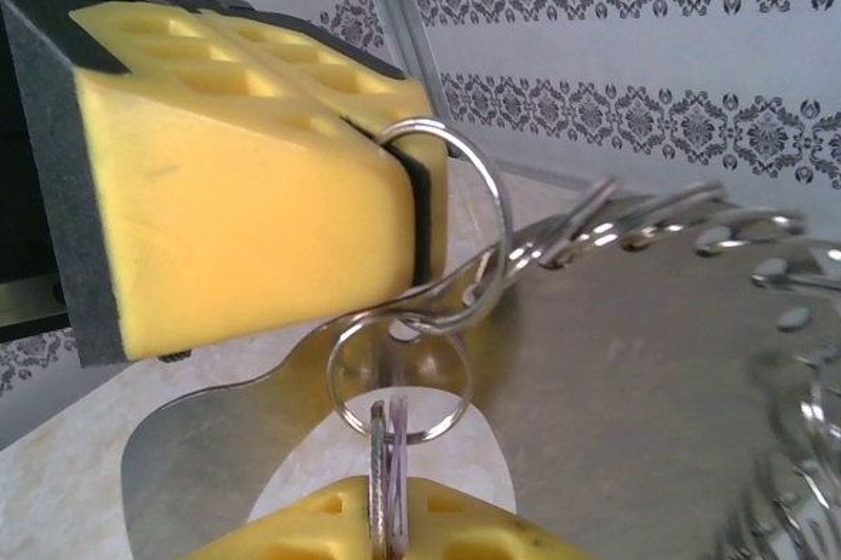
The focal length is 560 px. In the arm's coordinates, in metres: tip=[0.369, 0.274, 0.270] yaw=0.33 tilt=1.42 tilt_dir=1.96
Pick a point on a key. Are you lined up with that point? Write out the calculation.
Key: pixel (395, 470)
Going straight down, the gripper lands at: (388, 509)
Offset right in the image ≈ 0.008 m
Offset up in the image ≈ -0.009 m (measured in the arm's xy plane; from this camera angle, the point appears above the landing spot)
Image right, in the arm's axes = (cos(yaw), sin(yaw)) = (cos(0.33), sin(0.33)) = (0.946, 0.324)
Image up, in the arm's axes = (-sin(yaw), cos(yaw)) = (-0.324, 0.946)
Move = offset right × image right + offset up × image up = 0.008 × (0.946, 0.324) + (-0.009) × (-0.324, 0.946) = (0.010, -0.006) m
New position = tip + move = (0.369, 0.274) + (0.010, -0.006) = (0.379, 0.268) m
Length of the move = √(0.010² + (-0.006)²) = 0.012 m
Lined up (within 0.02 m)? 0.012 < 0.02, so yes
